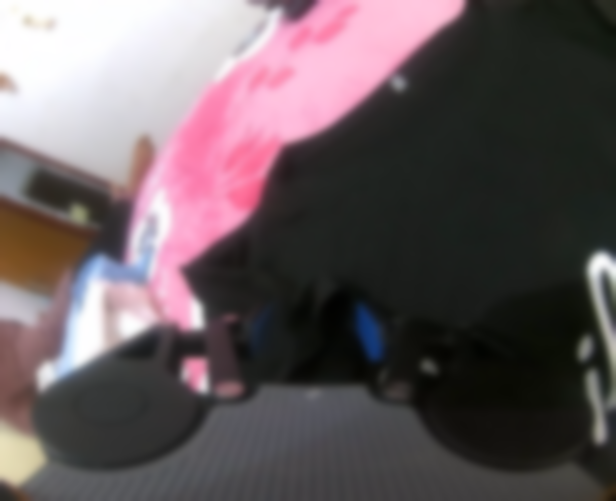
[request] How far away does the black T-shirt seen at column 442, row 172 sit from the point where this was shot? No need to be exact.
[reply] 12 cm
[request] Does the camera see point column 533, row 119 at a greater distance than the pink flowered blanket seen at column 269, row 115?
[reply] no
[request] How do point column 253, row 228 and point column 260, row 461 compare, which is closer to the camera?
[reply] point column 260, row 461
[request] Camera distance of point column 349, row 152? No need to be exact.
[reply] 18 cm
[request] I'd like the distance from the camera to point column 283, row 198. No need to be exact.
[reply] 21 cm
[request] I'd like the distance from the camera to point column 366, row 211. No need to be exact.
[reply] 15 cm
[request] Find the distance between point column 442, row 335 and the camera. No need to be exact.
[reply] 8 cm
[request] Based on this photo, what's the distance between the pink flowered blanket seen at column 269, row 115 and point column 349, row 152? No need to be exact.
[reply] 14 cm
